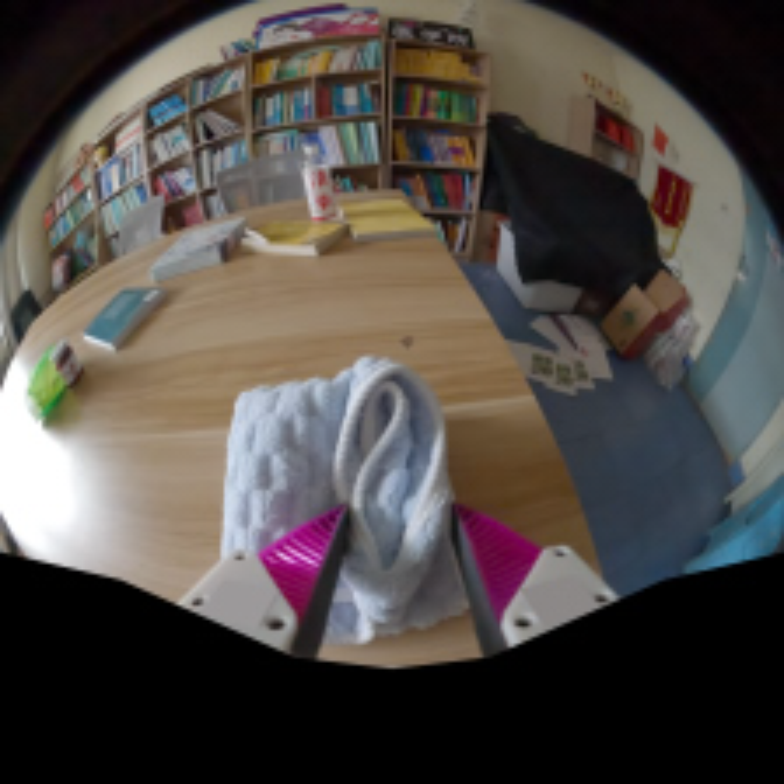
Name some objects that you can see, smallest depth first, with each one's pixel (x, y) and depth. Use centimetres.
- gray book stack: [204, 246]; 53.4 cm
- white bottle: [320, 190]; 56.1 cm
- yellow book: [278, 236]; 57.7 cm
- yellow book: [383, 218]; 64.1 cm
- gray chair: [274, 176]; 113.5 cm
- black cloth: [579, 222]; 130.4 cm

